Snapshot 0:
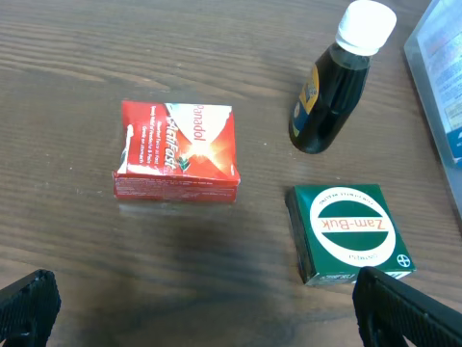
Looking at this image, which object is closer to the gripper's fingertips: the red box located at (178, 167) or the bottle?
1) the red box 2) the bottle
1
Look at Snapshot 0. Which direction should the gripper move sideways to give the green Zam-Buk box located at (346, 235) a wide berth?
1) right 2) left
2
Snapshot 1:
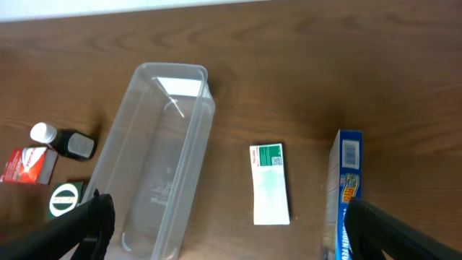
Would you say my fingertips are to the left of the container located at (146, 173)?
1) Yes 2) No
2
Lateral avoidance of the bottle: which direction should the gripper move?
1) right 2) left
1
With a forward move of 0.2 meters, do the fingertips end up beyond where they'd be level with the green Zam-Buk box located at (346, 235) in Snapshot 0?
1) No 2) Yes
2
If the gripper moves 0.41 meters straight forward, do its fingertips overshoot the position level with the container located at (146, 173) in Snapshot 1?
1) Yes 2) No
1
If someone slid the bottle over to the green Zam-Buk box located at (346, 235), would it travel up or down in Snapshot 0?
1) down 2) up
1
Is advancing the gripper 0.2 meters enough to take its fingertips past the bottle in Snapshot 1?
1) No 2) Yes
1
